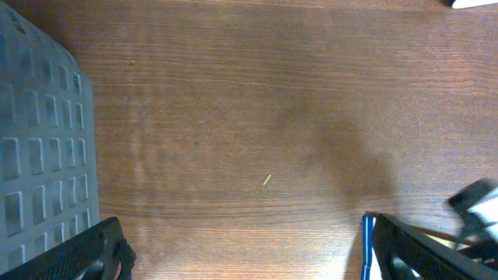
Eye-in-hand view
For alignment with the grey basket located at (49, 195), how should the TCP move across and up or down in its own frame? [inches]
6.8 to the left, then 2.6 down
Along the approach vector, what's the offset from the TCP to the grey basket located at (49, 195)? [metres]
0.102
